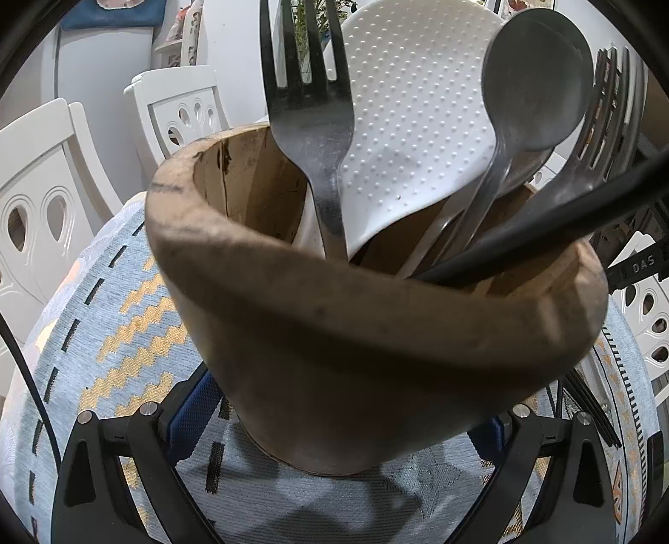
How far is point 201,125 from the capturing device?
480mm

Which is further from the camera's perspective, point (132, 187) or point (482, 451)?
point (132, 187)

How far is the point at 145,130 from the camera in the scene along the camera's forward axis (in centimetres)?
29.2

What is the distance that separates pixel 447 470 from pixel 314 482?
7.3 cm

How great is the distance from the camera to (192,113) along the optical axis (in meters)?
0.44

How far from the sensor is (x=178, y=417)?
0.202 ft

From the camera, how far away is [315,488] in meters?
0.09

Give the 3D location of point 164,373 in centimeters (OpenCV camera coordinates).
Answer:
(-9.7, 5.8, 11.9)

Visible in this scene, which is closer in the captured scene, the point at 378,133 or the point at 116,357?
the point at 378,133

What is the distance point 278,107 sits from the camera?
0.06m

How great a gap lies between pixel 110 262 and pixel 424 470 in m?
0.27

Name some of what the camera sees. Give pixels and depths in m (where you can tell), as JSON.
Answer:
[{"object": "fork", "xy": [310, 122], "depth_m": 0.064}, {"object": "spoon", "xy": [535, 79]}, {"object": "white dimpled paddle", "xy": [420, 122]}, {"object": "black cable", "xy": [548, 224]}, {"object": "wooden utensil holder", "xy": [378, 335], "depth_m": 0.029}]

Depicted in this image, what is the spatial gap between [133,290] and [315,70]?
18.6cm

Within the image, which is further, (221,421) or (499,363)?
(221,421)

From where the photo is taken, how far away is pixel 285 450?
73 millimetres

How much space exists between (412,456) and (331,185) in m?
0.14

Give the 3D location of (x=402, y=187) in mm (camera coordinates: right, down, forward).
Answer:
(19, -24, 71)

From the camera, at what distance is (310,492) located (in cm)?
9.0
